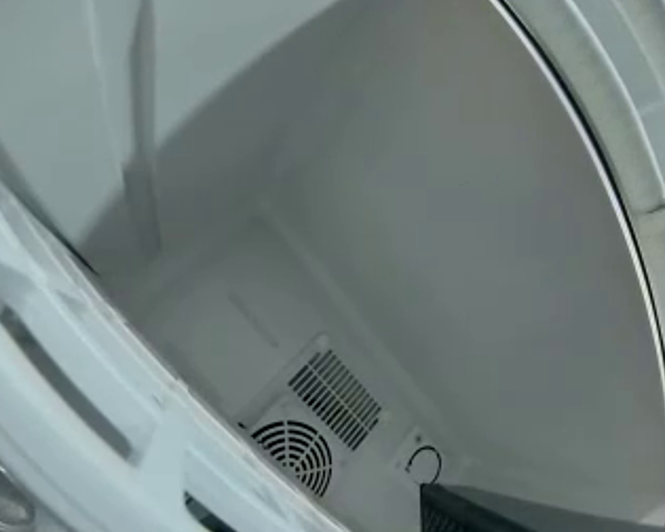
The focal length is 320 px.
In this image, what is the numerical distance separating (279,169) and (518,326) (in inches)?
6.94

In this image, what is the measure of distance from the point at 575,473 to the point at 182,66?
0.33 metres

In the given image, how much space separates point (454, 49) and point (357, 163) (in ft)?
0.25

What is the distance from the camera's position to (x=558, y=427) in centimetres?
17.5

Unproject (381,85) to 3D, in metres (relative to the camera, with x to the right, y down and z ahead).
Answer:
(0.021, -0.080, 0.134)

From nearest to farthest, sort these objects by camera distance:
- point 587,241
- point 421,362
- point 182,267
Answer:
point 587,241 → point 182,267 → point 421,362

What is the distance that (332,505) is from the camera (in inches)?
8.51

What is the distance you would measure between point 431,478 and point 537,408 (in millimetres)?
149

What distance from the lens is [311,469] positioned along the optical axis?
0.20 m

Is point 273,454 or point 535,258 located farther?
point 273,454

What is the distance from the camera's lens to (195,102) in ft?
0.32

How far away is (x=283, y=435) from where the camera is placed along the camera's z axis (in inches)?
8.12

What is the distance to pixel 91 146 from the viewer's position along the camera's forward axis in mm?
76

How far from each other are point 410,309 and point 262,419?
0.438 ft

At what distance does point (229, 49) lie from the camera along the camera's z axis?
0.09m

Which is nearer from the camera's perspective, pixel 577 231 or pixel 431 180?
pixel 577 231

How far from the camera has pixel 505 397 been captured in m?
0.20

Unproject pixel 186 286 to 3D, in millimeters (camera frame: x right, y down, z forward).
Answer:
(-105, 12, 218)

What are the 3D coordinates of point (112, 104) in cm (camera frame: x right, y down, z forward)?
(-5.5, -4.4, 7.1)

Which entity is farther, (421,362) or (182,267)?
(421,362)

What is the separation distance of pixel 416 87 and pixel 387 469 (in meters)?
0.29

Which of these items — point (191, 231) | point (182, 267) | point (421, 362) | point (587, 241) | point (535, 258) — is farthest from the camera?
point (421, 362)

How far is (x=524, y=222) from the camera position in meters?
0.13
